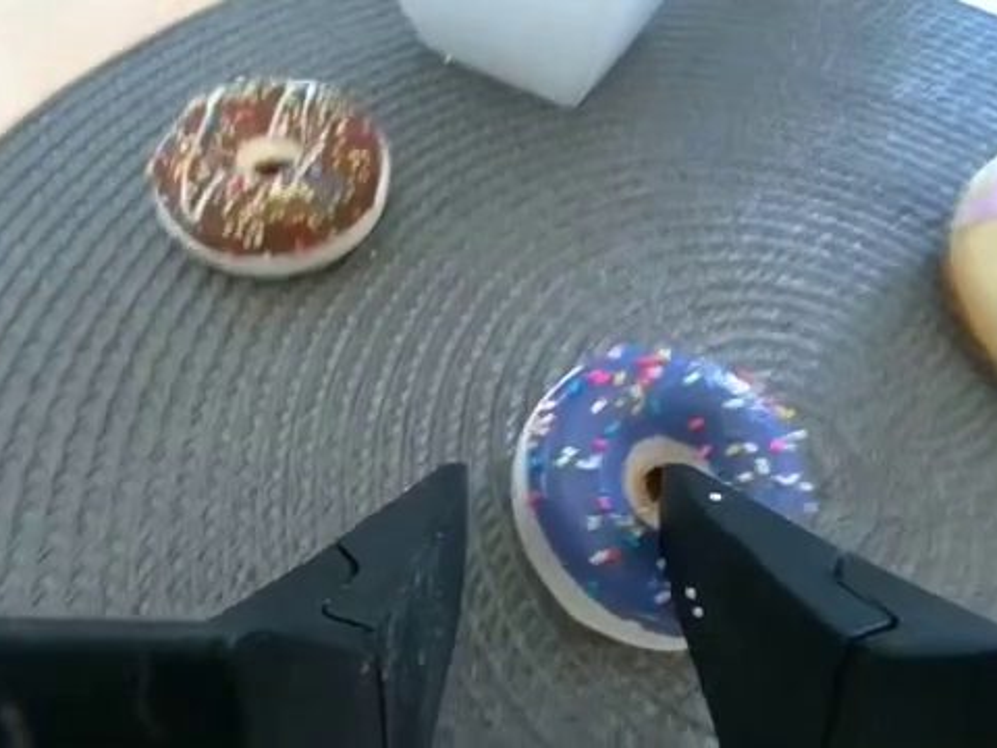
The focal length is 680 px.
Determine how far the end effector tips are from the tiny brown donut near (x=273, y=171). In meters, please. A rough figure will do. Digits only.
0.09

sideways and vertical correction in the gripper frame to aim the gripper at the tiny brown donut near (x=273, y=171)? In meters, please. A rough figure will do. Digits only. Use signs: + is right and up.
(-0.06, 0.05)

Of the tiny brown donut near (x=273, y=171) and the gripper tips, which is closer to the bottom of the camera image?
the gripper tips

